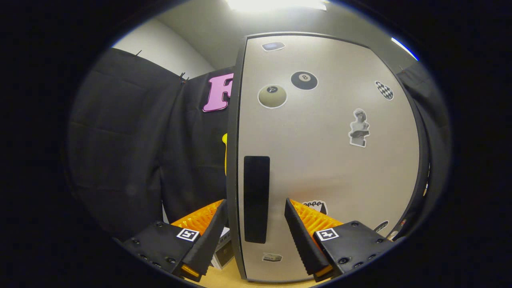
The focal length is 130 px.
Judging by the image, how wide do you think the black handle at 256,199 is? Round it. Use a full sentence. The width across the black handle at 256,199 works out to 3 centimetres.
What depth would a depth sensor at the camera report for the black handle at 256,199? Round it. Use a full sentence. The black handle at 256,199 appears at a camera distance of 16 centimetres.
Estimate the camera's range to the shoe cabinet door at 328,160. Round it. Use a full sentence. The shoe cabinet door at 328,160 appears at a camera distance of 15 centimetres.
